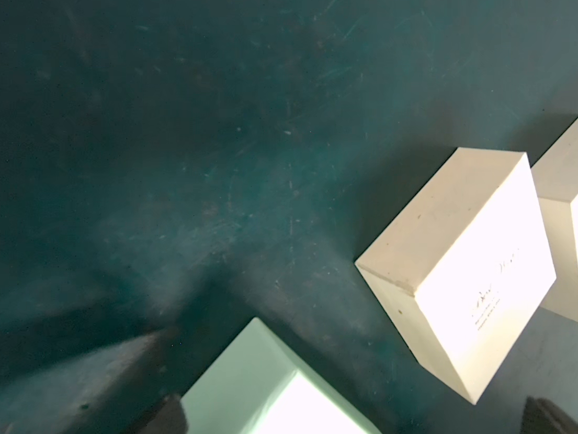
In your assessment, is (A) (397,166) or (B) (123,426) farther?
(A) (397,166)

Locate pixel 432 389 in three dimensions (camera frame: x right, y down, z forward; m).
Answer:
(0.083, 0.094, 0.190)

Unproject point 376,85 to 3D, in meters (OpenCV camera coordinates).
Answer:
(0.036, -0.049, 0.137)

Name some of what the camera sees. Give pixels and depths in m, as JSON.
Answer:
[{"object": "mint sleeve", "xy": [292, 432], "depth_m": 0.104}]

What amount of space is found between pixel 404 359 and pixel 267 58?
147 millimetres

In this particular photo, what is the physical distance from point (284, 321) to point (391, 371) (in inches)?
2.82

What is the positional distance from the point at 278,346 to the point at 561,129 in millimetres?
218

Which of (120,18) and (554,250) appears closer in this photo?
(120,18)

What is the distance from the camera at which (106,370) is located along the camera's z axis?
11.7cm

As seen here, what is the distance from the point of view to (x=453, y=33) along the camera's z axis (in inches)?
5.84

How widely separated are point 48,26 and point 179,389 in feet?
0.339

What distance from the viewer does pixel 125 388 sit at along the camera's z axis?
0.395ft

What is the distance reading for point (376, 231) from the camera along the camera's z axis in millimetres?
151

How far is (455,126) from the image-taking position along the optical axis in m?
0.159

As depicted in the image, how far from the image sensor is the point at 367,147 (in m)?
0.140

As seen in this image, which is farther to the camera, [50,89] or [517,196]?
[517,196]

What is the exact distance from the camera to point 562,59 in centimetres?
18.7

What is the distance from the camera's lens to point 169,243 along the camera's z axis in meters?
0.117
